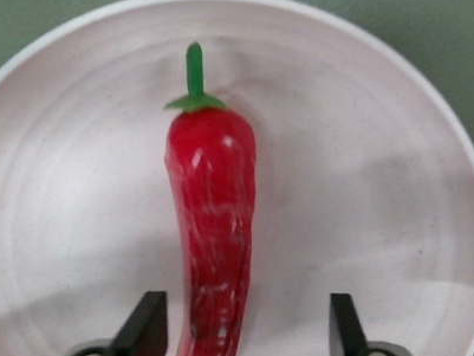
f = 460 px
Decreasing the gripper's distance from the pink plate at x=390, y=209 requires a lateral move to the right.
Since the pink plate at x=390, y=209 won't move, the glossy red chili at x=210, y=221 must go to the right in the image to meet it.
